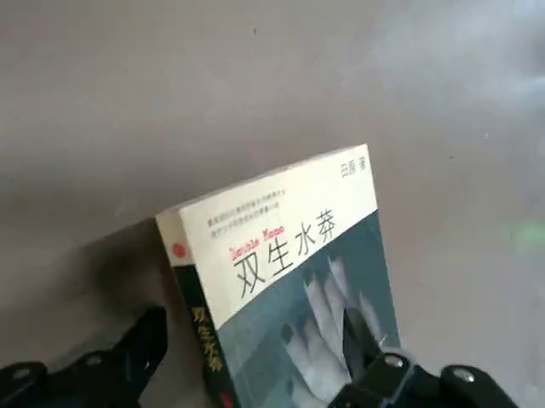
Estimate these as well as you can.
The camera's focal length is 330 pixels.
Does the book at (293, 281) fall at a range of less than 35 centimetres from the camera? Yes
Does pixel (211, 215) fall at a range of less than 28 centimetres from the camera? Yes
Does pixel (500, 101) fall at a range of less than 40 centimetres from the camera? No
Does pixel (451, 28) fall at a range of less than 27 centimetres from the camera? No
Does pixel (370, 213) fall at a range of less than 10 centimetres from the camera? No
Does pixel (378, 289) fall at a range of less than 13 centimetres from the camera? No
